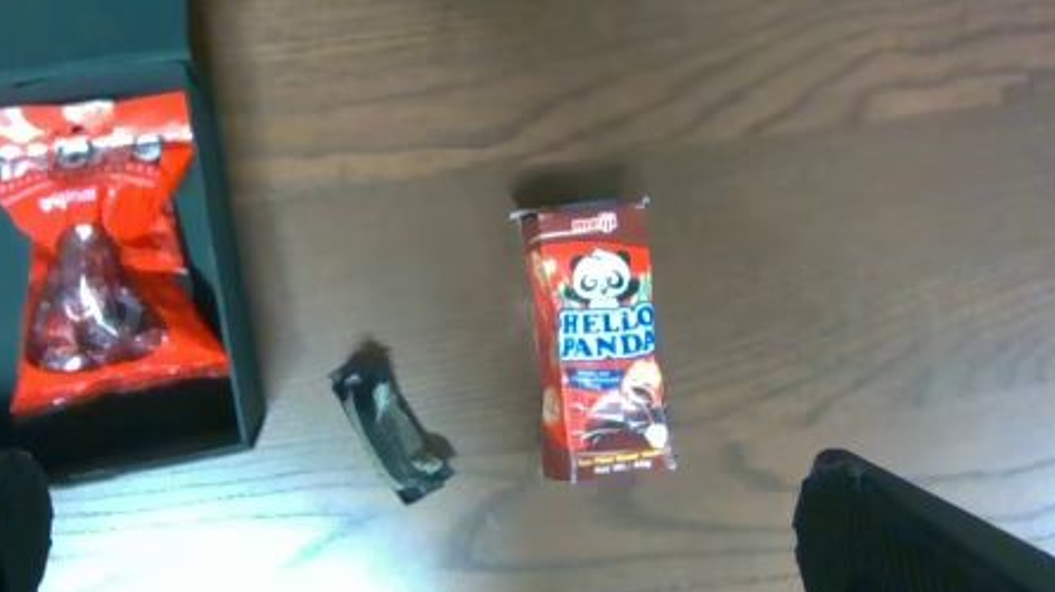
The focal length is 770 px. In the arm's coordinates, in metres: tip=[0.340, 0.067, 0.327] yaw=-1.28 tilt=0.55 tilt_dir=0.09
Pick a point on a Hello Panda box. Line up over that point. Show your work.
Hello Panda box: at (582, 237)
Going straight down, the gripper lands at: (348, 360)
Error right in the image ≈ 0.118 m
Error up in the image ≈ 0.065 m
Image right, in the arm's axes = (cos(yaw), sin(yaw)) = (cos(-1.28), sin(-1.28)) = (0.287, -0.958)
Image up, in the arm's axes = (-sin(yaw), cos(yaw)) = (0.958, 0.287)
Move = error right · image right + error up · image up = 0.118 · (0.287, -0.958) + 0.065 · (0.958, 0.287) = (0.096, -0.094) m
Target = tip + move = (0.340, 0.067) + (0.096, -0.094) = (0.436, -0.027) m
Length of the move = √(0.096² + (-0.094)²) = 0.134 m
Lined up already (within 0.02 m)? 0.134 ≥ 0.02, so no
